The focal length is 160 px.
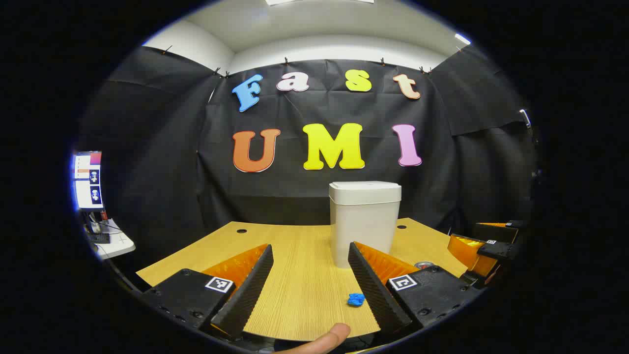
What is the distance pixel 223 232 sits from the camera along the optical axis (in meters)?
0.659

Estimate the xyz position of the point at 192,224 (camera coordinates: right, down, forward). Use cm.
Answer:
(-74.3, 31.1, 72.9)

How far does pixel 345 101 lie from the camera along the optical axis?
921mm

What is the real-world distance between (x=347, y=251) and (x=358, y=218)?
0.117 m

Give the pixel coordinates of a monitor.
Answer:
(88, 180)

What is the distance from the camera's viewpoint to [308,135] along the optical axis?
90.5cm

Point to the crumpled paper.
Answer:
(356, 299)

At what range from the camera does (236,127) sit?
885 mm

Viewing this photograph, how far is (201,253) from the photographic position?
41.5 centimetres

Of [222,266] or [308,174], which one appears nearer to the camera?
[222,266]

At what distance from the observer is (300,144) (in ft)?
2.950

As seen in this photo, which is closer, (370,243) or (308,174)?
(370,243)

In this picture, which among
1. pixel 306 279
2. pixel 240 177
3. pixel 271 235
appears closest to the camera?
pixel 306 279

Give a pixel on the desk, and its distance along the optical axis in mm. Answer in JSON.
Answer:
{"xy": [295, 290], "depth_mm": 309}

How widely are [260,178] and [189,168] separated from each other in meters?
0.484

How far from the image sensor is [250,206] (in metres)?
0.865

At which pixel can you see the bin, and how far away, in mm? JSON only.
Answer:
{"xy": [364, 221], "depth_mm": 383}

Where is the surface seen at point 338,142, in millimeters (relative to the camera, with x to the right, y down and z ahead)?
(157, -259, 909)

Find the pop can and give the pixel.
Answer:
(427, 265)

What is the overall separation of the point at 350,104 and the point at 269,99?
0.550 meters

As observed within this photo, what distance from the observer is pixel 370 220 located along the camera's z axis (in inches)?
15.04

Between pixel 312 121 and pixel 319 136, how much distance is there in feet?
0.414
